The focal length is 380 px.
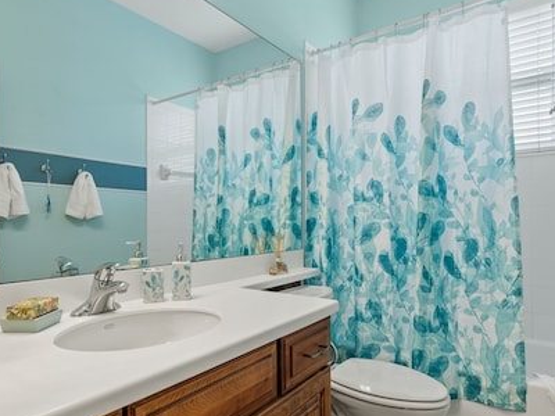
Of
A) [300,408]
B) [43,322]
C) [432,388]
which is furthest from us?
[432,388]

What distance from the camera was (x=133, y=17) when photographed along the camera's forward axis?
51.9 inches

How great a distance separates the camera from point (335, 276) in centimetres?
205

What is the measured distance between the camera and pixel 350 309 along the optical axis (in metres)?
1.98

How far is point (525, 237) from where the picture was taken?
243 cm

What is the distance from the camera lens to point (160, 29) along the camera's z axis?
1406 mm

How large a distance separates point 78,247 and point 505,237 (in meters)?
1.62

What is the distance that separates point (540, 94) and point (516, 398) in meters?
1.79

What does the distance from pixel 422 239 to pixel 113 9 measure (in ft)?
4.98

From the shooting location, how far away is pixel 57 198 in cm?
107

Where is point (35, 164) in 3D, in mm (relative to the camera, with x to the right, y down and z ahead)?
(-663, -117, 1024)

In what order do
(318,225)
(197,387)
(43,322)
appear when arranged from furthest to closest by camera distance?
(318,225) > (43,322) > (197,387)

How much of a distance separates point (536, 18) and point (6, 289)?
298 cm

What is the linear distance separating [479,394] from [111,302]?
5.23 feet

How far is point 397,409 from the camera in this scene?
136 centimetres

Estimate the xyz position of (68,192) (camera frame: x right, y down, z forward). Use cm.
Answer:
(-61, -4, 110)

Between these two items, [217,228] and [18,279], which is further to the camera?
[217,228]

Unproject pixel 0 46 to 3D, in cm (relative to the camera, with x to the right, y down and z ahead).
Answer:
(-71, -41, 97)

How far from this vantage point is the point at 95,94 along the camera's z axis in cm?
118

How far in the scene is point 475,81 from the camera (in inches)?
67.9

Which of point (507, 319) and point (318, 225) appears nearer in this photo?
point (507, 319)

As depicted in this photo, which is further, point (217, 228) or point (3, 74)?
point (217, 228)

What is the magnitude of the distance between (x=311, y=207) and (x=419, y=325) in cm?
80
